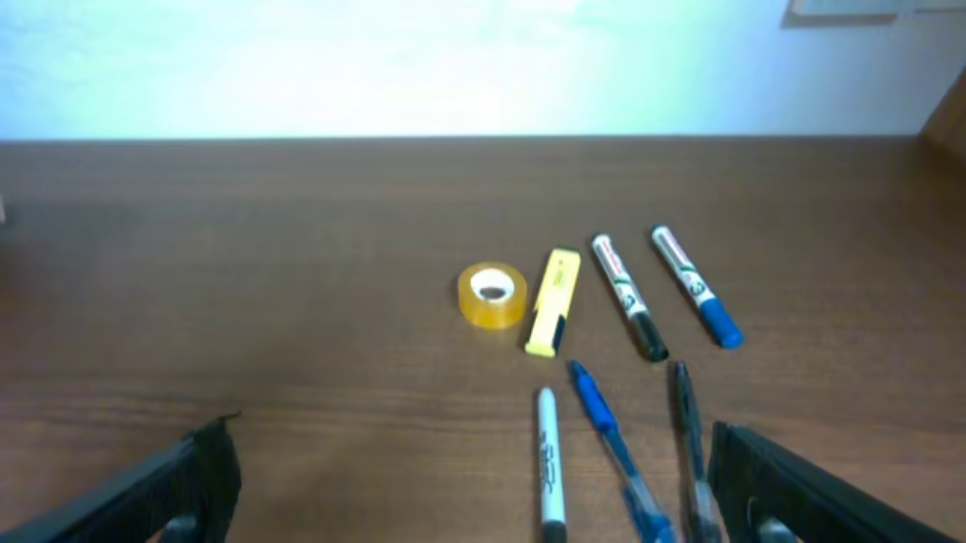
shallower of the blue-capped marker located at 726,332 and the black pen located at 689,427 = black pen
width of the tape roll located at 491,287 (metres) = 0.05
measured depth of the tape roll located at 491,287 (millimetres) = 387
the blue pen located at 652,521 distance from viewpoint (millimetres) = 254
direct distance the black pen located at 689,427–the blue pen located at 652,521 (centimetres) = 7
